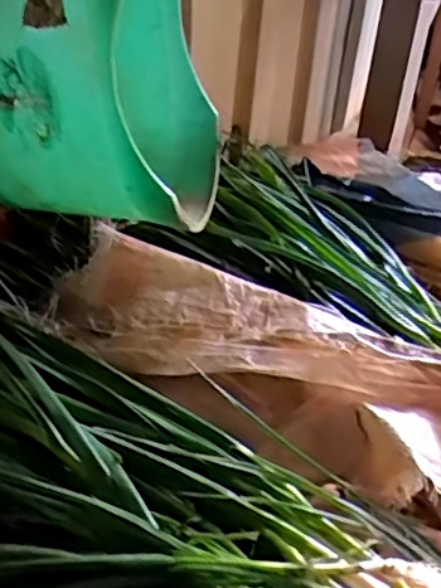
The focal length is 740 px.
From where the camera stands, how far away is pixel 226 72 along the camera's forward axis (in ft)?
3.89

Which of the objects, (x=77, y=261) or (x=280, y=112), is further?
(x=280, y=112)

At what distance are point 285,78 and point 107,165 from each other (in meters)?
0.82

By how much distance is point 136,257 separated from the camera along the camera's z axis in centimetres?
73.2

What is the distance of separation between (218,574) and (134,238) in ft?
1.26

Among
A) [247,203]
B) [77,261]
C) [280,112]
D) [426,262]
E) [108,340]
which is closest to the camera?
[108,340]

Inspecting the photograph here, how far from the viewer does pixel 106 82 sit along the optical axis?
55.1 cm

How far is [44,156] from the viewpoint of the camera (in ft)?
2.02

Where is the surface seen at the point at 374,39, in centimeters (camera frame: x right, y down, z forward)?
(32.5, -53.6, 154.6)

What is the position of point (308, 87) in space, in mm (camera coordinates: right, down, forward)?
(169, -398, 1417)

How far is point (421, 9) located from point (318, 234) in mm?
834

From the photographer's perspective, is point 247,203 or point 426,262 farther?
point 426,262

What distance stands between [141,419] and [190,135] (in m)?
0.33

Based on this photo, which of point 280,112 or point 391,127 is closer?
point 280,112

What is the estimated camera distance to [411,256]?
3.285 ft

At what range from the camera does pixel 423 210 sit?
1.01 metres

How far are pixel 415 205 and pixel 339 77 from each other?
1.949ft

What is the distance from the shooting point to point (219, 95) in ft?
3.92

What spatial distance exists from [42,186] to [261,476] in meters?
0.31

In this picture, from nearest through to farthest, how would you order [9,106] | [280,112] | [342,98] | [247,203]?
[9,106]
[247,203]
[280,112]
[342,98]

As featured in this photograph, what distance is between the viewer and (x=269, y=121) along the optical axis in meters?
1.36

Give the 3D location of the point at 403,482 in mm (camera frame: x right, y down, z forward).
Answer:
(141, 145, 565)

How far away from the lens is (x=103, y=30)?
53.4 centimetres
